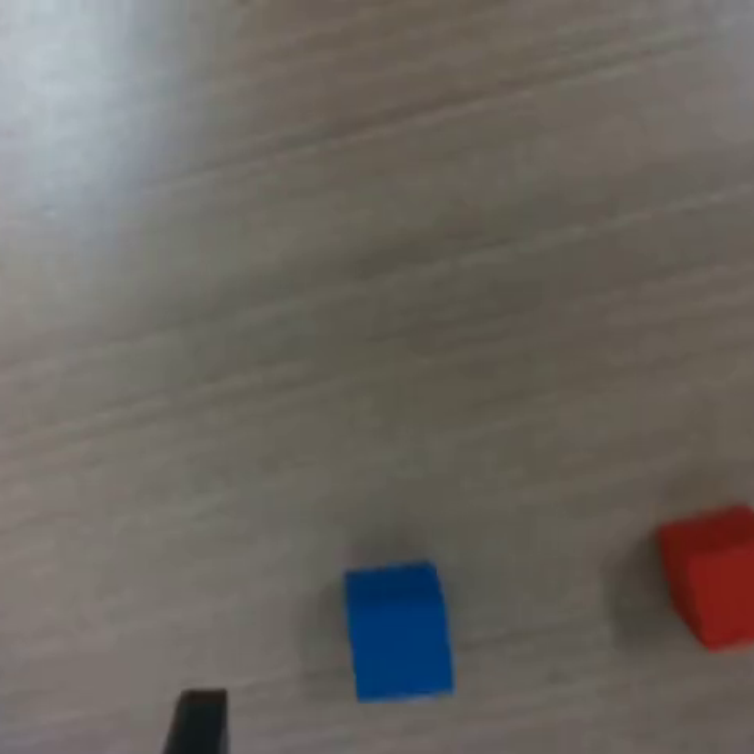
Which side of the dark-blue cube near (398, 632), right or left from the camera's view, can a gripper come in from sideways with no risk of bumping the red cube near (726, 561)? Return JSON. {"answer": "left"}
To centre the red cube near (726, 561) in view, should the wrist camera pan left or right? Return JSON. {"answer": "right"}
